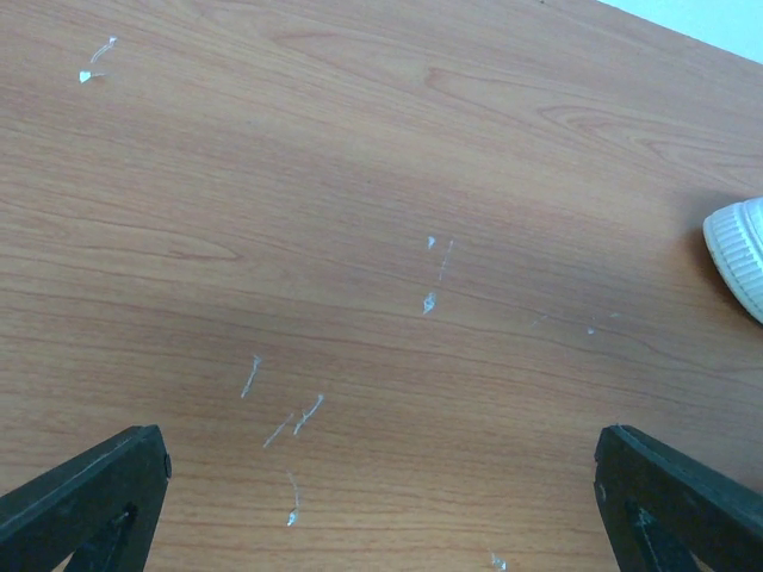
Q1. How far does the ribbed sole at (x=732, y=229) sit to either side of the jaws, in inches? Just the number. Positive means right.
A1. 9.0

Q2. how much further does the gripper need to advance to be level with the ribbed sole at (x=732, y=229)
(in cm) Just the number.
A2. 21.8

